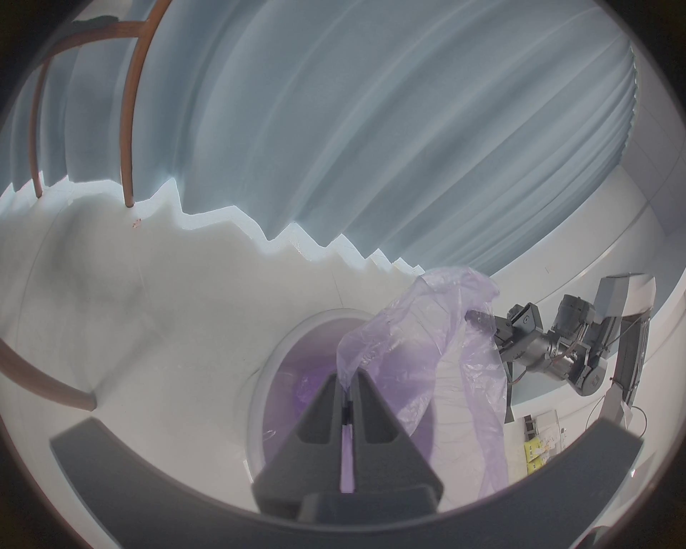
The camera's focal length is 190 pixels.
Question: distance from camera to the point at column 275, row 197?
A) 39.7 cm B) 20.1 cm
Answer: A) 39.7 cm

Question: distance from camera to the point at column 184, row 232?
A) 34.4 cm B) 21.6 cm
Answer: A) 34.4 cm

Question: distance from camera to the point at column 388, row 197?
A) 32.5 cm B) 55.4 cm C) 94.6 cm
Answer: B) 55.4 cm

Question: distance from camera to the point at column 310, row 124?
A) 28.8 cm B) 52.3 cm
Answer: A) 28.8 cm

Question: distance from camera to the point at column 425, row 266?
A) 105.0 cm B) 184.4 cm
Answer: A) 105.0 cm

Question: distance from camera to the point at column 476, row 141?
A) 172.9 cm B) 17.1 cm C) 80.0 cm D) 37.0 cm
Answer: D) 37.0 cm

